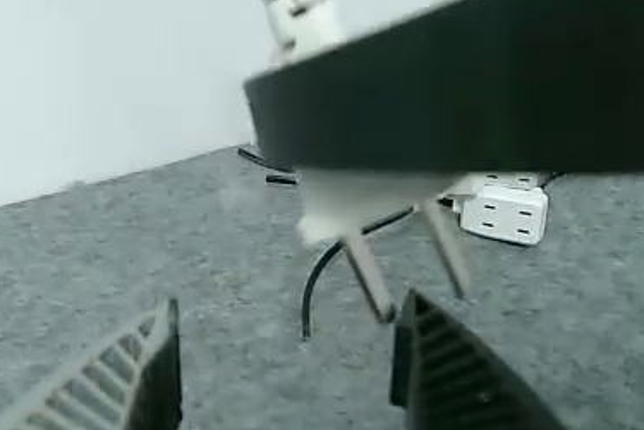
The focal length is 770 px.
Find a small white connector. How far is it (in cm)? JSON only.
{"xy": [502, 212], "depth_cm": 48.3}
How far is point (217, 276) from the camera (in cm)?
45.0
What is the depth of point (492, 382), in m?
0.10
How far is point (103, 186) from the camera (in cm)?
54.5
